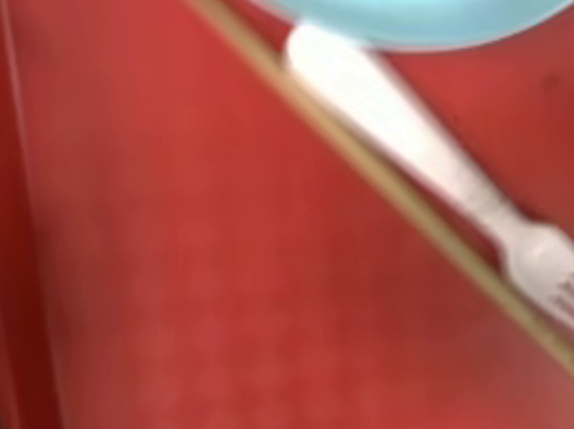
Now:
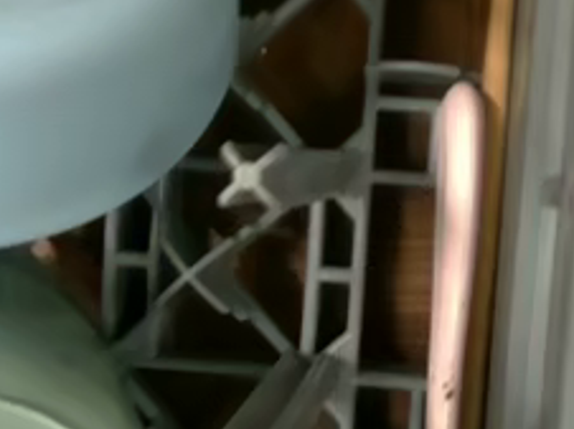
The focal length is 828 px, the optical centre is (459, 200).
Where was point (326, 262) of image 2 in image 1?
out of view
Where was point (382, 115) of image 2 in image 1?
out of view
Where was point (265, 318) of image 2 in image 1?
out of view
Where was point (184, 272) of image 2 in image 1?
out of view
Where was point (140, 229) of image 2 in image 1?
out of view
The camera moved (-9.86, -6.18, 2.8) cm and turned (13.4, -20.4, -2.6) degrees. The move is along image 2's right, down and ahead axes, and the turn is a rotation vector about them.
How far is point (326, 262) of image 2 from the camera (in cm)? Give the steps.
Match in image 1: out of view, so can't triangulate
Depth ≈ 22.1 cm
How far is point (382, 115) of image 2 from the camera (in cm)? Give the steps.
Match in image 1: out of view, so can't triangulate
Depth ≈ 21.8 cm
